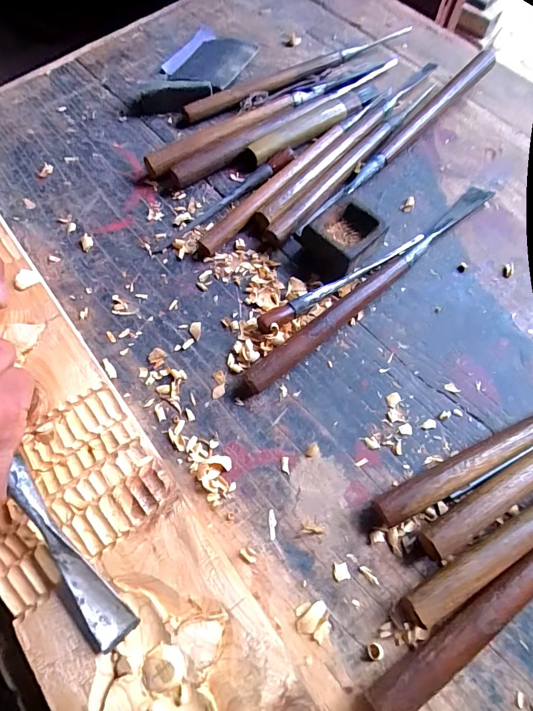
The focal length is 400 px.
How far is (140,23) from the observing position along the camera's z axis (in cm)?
43.2

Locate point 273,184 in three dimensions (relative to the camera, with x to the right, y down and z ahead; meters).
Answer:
(0.006, -0.141, 0.330)

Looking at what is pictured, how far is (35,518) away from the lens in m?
0.20

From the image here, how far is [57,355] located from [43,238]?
127 mm

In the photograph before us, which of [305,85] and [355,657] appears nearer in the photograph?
[355,657]

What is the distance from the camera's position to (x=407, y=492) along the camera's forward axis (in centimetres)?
23.3

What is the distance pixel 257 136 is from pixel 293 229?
99mm

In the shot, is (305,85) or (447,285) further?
(305,85)

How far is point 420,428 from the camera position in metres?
0.27

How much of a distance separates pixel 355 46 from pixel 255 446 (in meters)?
0.42

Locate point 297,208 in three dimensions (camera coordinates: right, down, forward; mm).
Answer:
(25, -118, 321)

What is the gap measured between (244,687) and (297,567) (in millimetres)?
62

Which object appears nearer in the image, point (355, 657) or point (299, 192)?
point (355, 657)

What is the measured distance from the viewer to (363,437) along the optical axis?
0.26 metres

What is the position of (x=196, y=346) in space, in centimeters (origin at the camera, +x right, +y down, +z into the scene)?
(-5.0, -0.7, 28.6)

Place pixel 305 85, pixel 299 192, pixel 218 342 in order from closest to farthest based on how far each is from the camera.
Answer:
pixel 218 342 → pixel 299 192 → pixel 305 85

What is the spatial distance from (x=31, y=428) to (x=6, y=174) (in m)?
0.25

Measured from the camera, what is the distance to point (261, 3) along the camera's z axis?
0.45 metres

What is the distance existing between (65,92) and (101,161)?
110 millimetres

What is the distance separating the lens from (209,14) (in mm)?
430

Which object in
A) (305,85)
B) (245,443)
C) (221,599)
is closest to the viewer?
(221,599)

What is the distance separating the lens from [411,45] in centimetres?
41.5

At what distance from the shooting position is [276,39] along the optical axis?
425 mm
